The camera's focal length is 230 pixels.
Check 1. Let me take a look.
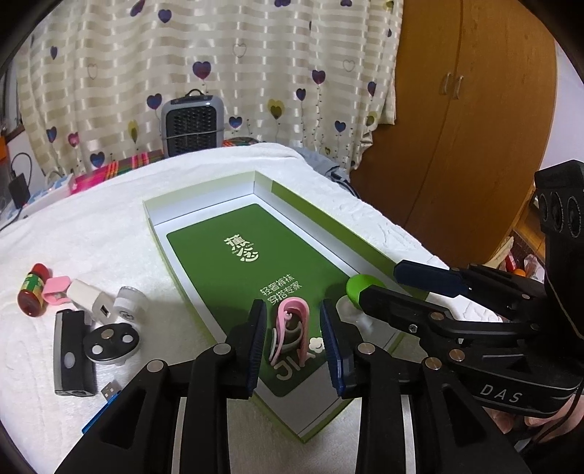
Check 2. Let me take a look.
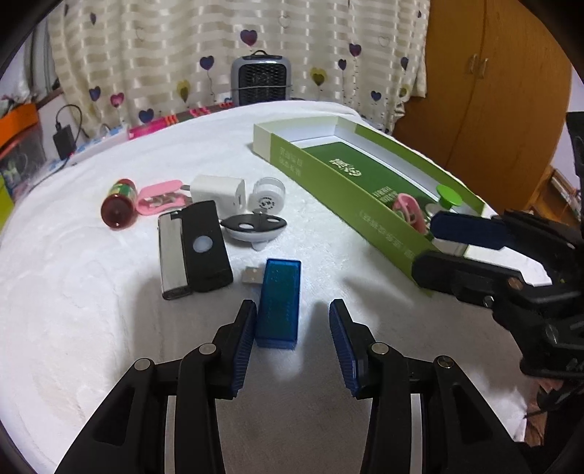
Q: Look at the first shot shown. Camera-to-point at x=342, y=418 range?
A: 0.109 m
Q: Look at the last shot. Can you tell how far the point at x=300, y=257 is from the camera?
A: 0.156 m
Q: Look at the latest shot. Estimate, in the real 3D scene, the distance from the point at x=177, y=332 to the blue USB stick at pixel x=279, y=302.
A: 0.063 m
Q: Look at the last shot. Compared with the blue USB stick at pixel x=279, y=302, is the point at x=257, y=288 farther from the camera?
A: yes
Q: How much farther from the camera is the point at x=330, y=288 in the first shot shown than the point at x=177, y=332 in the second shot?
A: 0.075 m
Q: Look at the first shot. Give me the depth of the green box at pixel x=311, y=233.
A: 0.235 m
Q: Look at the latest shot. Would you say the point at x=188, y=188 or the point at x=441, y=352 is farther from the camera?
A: the point at x=188, y=188
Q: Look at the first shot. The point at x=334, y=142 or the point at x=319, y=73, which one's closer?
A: the point at x=319, y=73
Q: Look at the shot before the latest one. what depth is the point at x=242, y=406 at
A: 0.111 m
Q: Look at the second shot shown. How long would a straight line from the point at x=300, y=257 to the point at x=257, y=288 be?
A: 0.038 m
